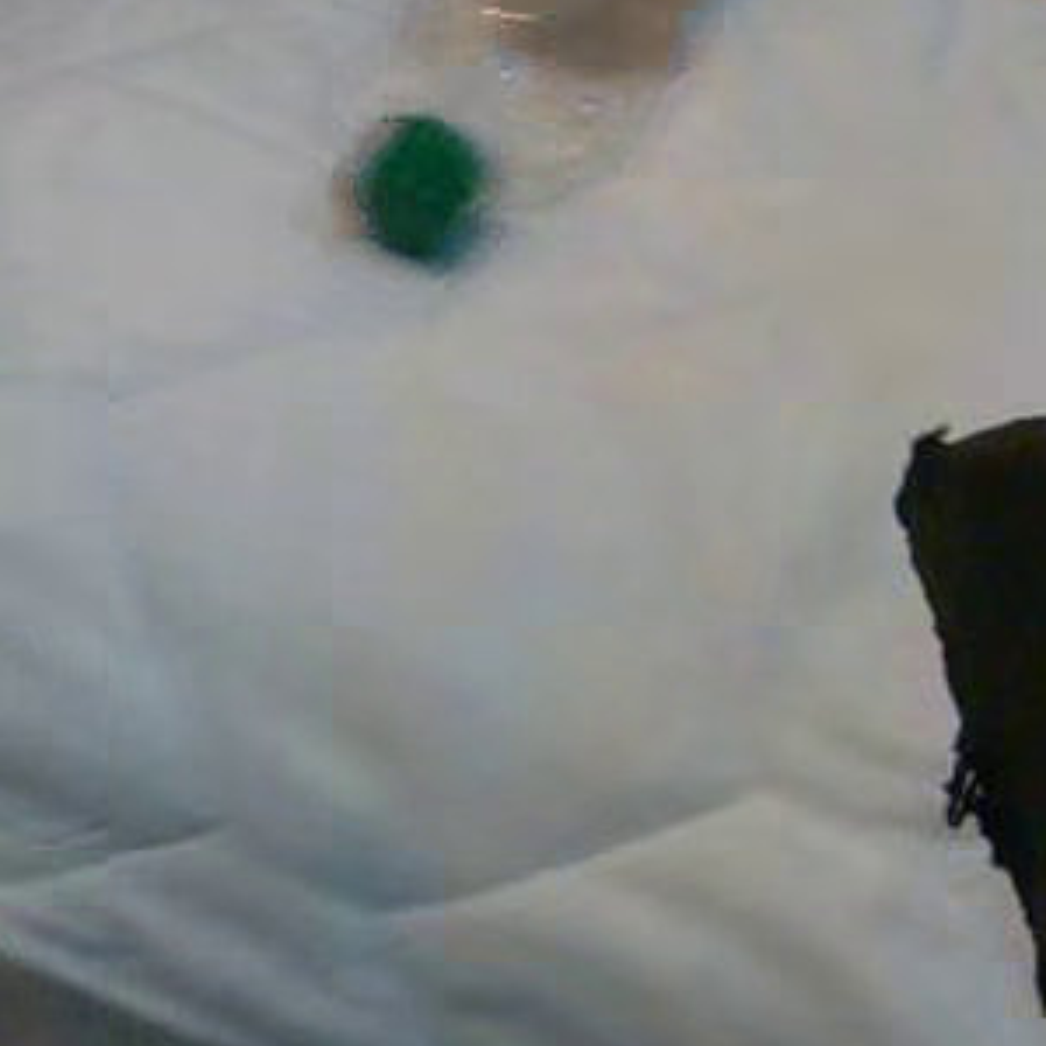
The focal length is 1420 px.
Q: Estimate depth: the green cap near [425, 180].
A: 31.5 centimeters
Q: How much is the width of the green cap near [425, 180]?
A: 3.0 centimeters
